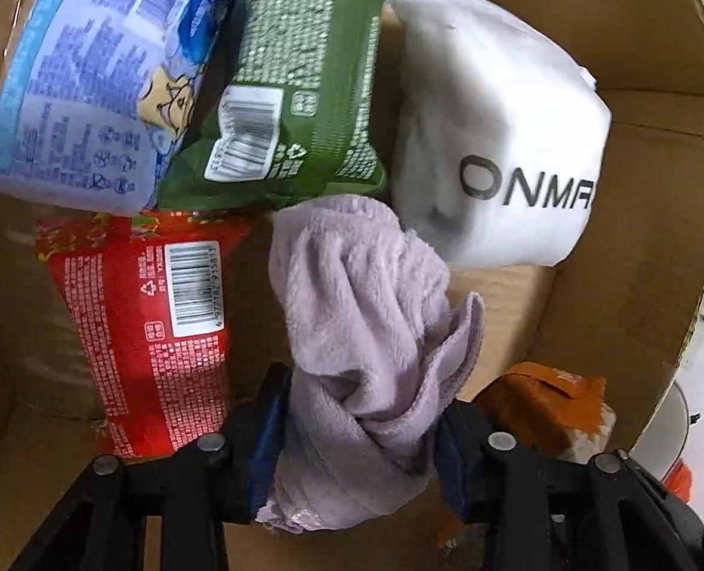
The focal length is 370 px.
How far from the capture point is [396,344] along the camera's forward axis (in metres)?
0.08

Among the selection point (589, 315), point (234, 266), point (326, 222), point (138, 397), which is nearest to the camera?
point (326, 222)

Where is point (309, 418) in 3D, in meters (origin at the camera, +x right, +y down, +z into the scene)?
(-0.010, 0.033, 0.086)

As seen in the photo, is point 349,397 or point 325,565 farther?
point 325,565

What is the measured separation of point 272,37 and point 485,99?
6.0 cm

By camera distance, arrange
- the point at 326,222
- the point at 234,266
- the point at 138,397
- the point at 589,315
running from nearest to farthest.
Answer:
the point at 326,222 → the point at 138,397 → the point at 234,266 → the point at 589,315

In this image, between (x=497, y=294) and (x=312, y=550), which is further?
(x=497, y=294)

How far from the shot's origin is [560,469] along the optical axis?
0.217 feet

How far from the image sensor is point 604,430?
9.9 cm

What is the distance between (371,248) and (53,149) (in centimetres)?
8.5

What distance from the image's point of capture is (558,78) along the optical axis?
97 millimetres

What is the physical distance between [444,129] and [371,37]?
3.5 centimetres

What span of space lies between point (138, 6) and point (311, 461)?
0.13 meters

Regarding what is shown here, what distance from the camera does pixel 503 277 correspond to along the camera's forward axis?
193 millimetres

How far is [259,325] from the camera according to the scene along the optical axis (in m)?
0.15

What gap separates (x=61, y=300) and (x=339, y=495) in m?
0.13

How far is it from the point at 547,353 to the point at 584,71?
6.72 inches

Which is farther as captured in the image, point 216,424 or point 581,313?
point 581,313

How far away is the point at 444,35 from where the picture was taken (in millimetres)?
83

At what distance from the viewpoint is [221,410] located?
11.9 cm

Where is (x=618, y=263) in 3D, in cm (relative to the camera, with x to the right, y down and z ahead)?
(15.4, -1.2, 17.1)

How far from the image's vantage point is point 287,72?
79 mm

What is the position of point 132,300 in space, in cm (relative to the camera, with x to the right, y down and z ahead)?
(-6.5, 0.5, 9.5)
